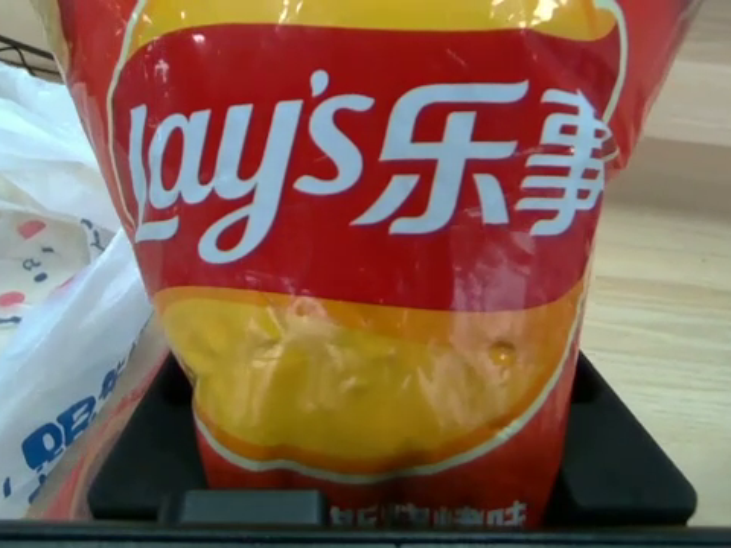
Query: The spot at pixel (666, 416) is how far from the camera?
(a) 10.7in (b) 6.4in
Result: a
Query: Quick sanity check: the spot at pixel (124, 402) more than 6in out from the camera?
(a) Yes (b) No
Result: a
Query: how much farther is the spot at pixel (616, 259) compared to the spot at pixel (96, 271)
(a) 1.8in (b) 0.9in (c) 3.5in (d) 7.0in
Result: d
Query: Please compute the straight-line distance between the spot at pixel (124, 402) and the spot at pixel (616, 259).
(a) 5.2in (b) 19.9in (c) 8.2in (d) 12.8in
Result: d
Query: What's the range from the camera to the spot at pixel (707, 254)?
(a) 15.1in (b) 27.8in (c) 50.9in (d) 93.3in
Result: a
